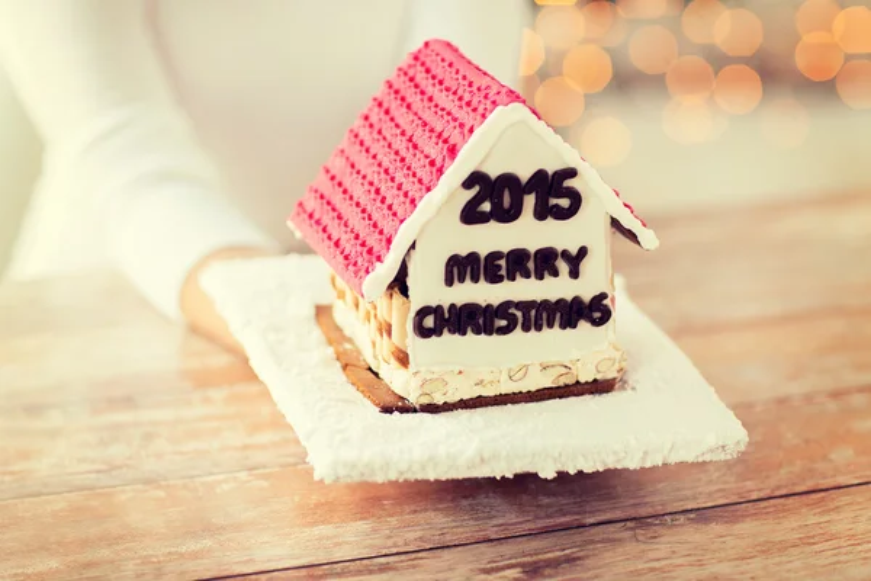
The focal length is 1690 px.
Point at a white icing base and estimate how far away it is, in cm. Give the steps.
Pixel: (478, 376)
Endpoints: (367, 362), (617, 376)
Size in the image = sqrt((617 - 367)^2 + (376 - 362)^2) = 250 px
Physical size ≈ 11.0 cm
Depth = focal length * physical size / size in the image = 1690 * 11.0 / 250 = 74.4 cm
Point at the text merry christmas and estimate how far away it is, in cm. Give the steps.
Pixel: (510, 317)
Endpoints: (414, 323), (610, 310)
Size in the image = sqrt((610 - 414)^2 + (323 - 310)^2) = 196 px
Physical size ≈ 8.6 cm
Depth = focal length * physical size / size in the image = 1690 * 8.6 / 196 = 74.2 cm
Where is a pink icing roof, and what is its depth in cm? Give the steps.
Pixel: (394, 156)
Endpoints: (321, 254), (466, 60)
Size in the image = sqrt((466 - 321)^2 + (254 - 60)^2) = 242 px
Physical size ≈ 10.8 cm
Depth = focal length * physical size / size in the image = 1690 * 10.8 / 242 = 75.4 cm
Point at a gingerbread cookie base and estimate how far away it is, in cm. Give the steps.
Pixel: (402, 404)
Endpoints: (336, 358), (611, 389)
Size in the image = sqrt((611 - 336)^2 + (389 - 358)^2) = 277 px
Physical size ≈ 12.4 cm
Depth = focal length * physical size / size in the image = 1690 * 12.4 / 277 = 75.7 cm
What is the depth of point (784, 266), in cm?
99.8
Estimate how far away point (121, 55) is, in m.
0.974
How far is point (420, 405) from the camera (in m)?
0.735
